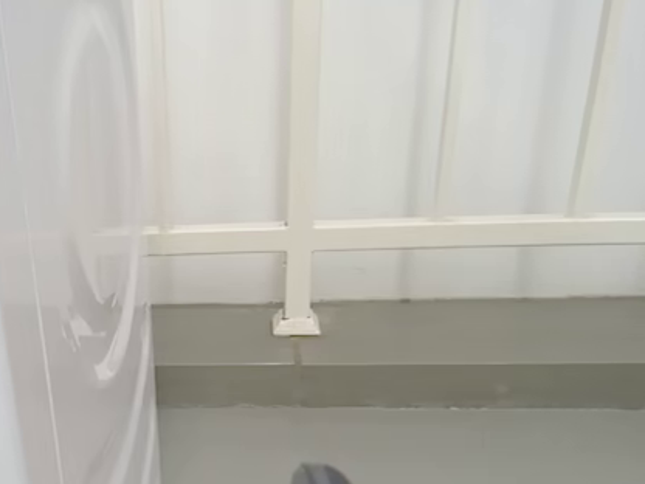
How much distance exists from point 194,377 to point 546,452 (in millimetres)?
485

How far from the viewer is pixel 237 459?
1.01 metres

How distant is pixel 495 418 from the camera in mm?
1158

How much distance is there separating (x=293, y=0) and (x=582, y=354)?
63.5 cm

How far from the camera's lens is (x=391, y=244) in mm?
1240

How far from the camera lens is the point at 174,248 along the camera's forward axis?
46.96 inches

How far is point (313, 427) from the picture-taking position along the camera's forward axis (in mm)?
1112

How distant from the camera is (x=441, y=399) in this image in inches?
46.29

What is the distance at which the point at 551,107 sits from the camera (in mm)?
1278

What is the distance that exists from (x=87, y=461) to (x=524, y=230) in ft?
3.13

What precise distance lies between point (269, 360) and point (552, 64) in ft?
1.87

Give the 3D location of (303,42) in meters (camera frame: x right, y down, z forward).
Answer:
(-0.037, -0.265, 1.149)

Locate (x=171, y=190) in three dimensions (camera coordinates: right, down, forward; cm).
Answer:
(-23.8, -8.7, 123.1)

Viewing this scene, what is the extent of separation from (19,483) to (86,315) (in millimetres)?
137

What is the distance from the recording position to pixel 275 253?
1.29 m

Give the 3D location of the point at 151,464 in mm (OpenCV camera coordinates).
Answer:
(-154, 201, 681)

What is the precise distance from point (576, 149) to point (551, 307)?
253mm

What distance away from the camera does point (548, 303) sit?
1.40 metres
